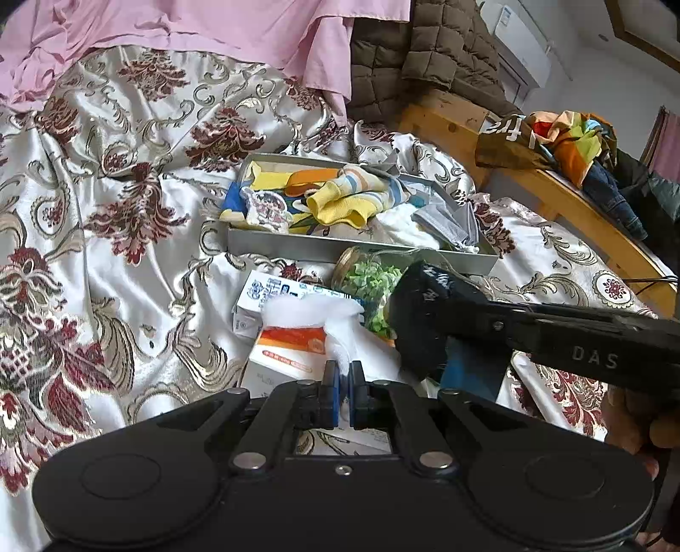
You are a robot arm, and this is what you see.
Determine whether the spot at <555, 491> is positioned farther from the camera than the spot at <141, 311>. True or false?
False
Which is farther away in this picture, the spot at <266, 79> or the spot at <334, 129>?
The spot at <334, 129>
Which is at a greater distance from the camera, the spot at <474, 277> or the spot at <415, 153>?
The spot at <415, 153>
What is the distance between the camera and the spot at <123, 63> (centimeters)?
39 cm
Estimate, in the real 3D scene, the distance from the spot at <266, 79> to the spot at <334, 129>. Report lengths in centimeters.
22 cm
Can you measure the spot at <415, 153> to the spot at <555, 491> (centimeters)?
69 cm
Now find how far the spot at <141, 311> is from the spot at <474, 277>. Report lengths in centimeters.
39 cm
